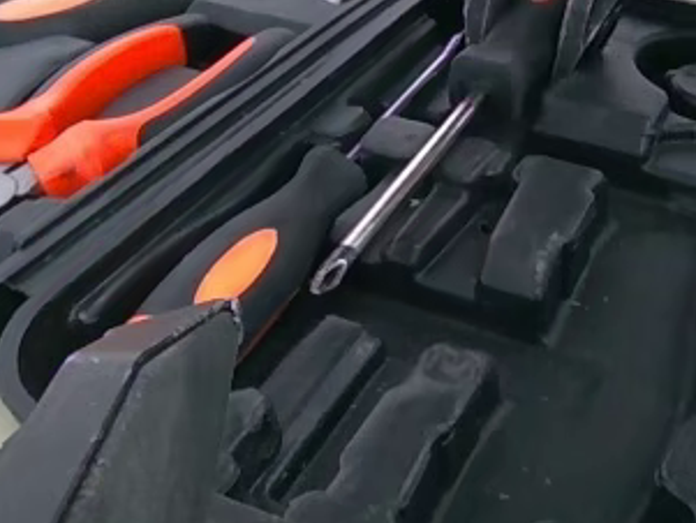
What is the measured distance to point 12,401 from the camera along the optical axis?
173mm

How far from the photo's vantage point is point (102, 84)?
27.2 cm

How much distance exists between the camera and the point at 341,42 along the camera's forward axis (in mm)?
289

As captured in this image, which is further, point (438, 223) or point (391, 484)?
point (438, 223)

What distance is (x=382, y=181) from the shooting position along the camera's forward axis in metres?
0.236

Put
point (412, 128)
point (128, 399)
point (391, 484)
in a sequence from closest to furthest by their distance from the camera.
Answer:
1. point (128, 399)
2. point (391, 484)
3. point (412, 128)

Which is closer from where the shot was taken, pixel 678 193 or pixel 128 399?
pixel 128 399

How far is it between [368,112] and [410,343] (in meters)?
0.094

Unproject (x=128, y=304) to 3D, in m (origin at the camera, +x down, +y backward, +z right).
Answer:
(0.009, -0.203, -0.046)

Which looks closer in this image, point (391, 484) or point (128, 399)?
point (128, 399)

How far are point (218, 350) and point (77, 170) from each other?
0.148m

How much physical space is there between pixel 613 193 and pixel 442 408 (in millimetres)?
103

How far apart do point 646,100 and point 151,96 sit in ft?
0.471

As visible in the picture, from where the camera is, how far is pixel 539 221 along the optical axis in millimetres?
217

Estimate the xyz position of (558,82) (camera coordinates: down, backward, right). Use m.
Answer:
(-0.054, -0.270, 0.063)

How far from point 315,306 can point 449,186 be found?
0.049 meters

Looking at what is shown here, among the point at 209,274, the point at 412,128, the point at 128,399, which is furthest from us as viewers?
the point at 412,128

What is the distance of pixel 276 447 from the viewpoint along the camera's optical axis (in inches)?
6.76

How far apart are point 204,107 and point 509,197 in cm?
8.3

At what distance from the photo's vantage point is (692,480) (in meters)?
0.150

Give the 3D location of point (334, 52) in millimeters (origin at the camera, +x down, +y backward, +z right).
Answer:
(-64, -284, -4)

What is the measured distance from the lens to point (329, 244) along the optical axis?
222mm

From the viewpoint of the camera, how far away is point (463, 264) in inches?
8.50
